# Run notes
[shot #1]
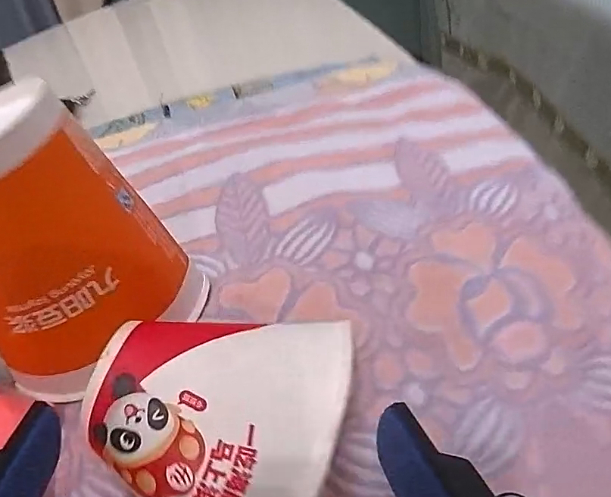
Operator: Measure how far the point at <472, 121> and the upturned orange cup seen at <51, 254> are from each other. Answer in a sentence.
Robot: The actual distance between the point at <472, 121> and the upturned orange cup seen at <51, 254> is close to 9.8 inches.
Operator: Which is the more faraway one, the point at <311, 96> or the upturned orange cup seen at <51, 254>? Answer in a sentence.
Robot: When the point at <311, 96> and the upturned orange cup seen at <51, 254> are compared by camera distance, the farther is the point at <311, 96>.
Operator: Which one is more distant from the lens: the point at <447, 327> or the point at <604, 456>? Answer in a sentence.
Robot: Of the point at <447, 327> and the point at <604, 456>, the one farther from the camera is the point at <447, 327>.
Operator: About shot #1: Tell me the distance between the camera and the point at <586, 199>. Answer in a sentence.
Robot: The depth of the point at <586, 199> is 23.7 inches.
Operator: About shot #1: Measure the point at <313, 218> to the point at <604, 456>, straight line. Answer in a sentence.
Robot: distance from the point at <313, 218> to the point at <604, 456> is roughly 6.6 inches
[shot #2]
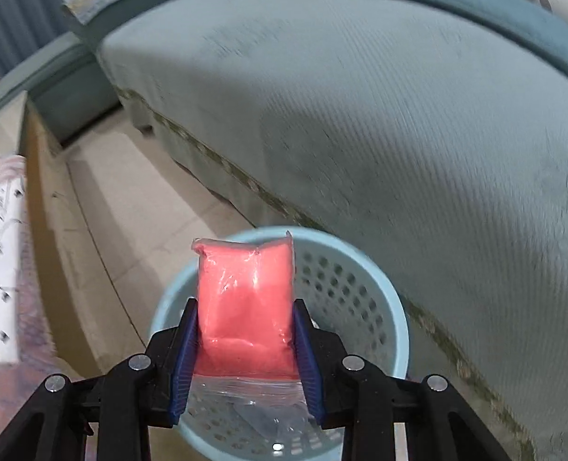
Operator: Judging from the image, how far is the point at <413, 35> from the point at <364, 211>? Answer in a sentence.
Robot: From the point at <413, 35> to the point at <364, 211> it is 9.4 inches.
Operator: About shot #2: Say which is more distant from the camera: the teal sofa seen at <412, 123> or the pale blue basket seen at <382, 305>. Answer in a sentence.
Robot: Looking at the teal sofa seen at <412, 123> and the pale blue basket seen at <382, 305>, the one further back is the pale blue basket.
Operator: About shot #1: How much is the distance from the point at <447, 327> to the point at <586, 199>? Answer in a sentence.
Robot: The distance separating the point at <447, 327> and the point at <586, 199> is roughly 22.5 inches.
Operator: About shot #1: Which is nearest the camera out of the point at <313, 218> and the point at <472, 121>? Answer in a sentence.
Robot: Of the point at <313, 218> and the point at <472, 121>, nearest the camera position is the point at <313, 218>.
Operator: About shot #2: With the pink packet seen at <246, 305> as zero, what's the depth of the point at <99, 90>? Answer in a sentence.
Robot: The depth of the point at <99, 90> exceeds that of the pink packet seen at <246, 305> by 33.6 inches.
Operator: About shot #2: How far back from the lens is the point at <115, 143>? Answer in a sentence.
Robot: The depth of the point at <115, 143> is 37.6 inches.
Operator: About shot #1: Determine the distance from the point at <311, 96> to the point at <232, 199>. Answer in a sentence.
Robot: The distance separating the point at <311, 96> and the point at <232, 199> is roughly 4.8 inches.
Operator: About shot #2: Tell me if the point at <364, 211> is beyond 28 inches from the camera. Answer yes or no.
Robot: no
